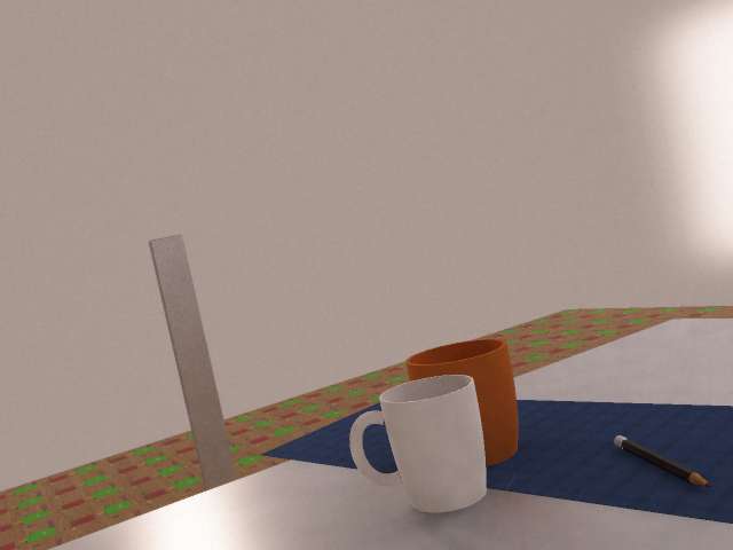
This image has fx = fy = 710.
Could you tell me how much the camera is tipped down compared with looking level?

3 deg

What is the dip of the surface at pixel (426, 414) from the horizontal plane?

89 deg

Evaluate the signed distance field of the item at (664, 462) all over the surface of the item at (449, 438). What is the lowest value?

11.3 cm

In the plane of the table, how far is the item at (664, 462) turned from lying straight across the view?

81 deg

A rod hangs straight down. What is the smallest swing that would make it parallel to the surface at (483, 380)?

1 deg

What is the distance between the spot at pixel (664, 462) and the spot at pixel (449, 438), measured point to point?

15.6 cm

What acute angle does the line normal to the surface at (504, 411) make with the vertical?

84 deg

